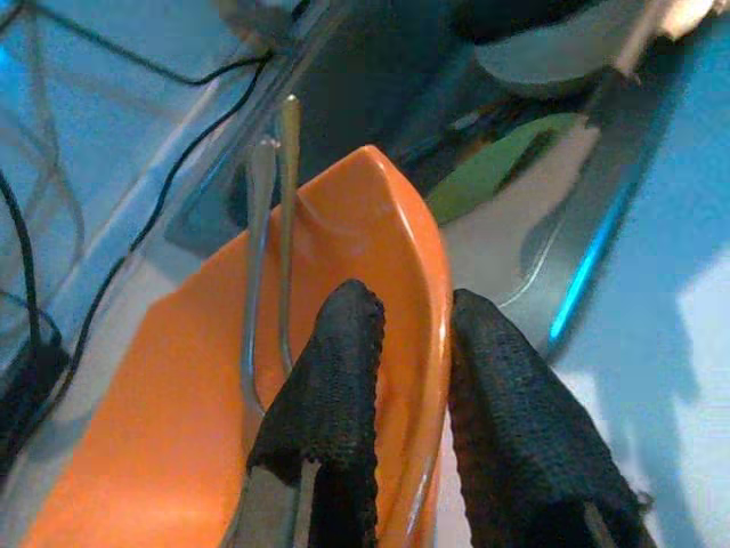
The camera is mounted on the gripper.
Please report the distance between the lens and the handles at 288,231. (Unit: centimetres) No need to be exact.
About 17 centimetres

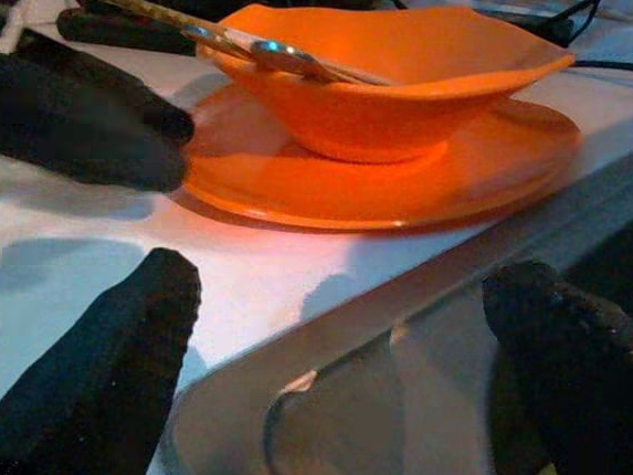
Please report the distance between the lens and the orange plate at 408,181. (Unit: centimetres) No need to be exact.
About 23 centimetres

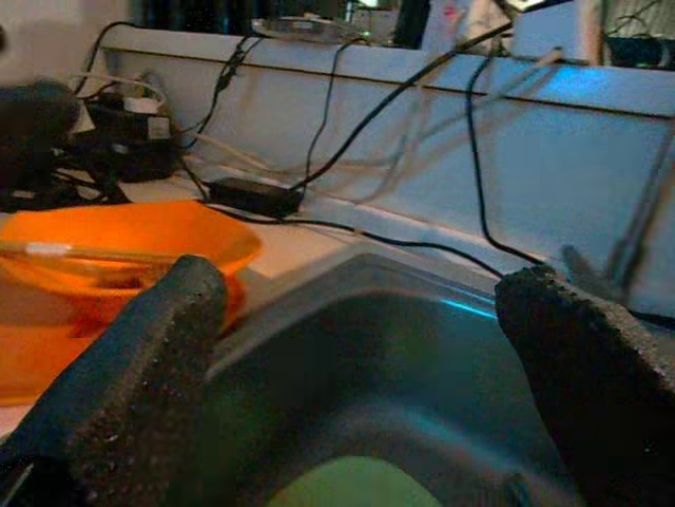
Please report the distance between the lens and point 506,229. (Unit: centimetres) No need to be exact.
About 48 centimetres

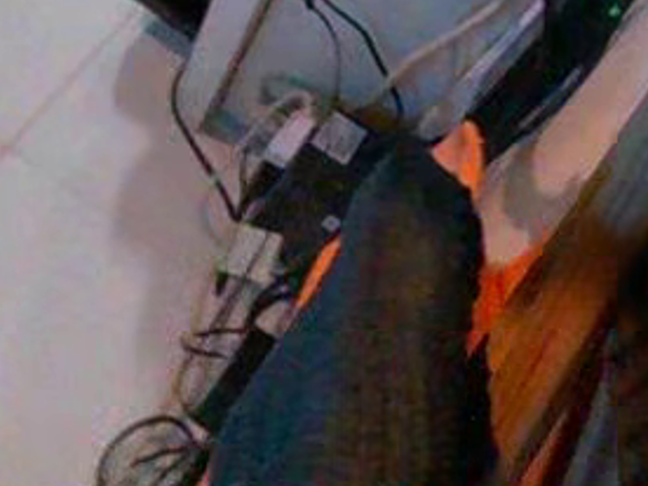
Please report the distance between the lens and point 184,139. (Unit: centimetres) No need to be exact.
About 96 centimetres

